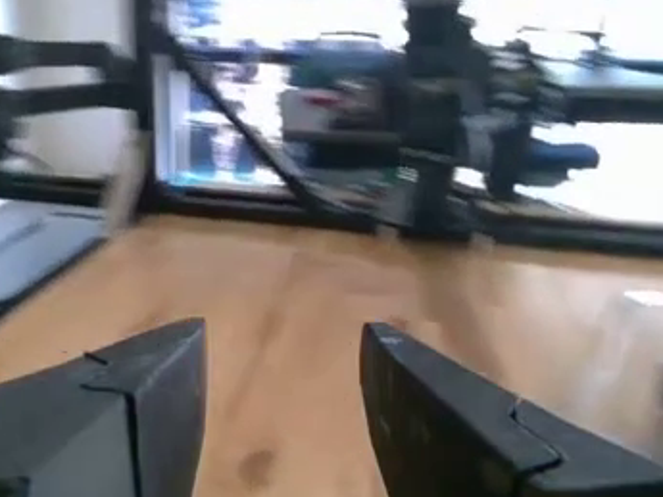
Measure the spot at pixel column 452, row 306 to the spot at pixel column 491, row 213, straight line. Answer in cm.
Best guess: 23.4 cm.
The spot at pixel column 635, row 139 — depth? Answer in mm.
1217 mm, roughly.
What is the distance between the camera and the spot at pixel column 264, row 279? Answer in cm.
About 62.5 cm.
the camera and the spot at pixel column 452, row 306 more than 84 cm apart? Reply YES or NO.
NO.
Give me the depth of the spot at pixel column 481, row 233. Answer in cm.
Looks like 75.9 cm.
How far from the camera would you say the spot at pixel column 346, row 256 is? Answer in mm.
Estimated at 697 mm.
